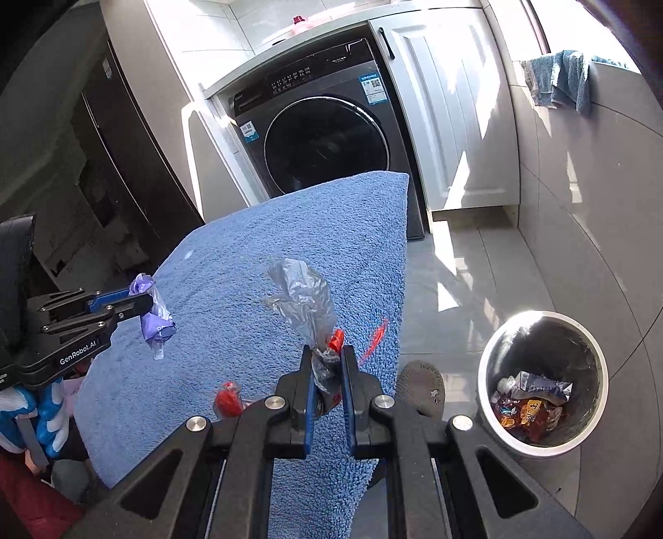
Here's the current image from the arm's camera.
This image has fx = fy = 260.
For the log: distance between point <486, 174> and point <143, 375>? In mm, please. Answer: ~1109 mm
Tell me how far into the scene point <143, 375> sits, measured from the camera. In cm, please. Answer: Close to 26 cm.
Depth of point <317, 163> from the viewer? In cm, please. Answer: 87 cm.
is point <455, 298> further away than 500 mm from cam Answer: Yes
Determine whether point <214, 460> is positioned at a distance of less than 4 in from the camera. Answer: Yes
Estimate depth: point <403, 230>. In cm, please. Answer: It's about 32 cm away.
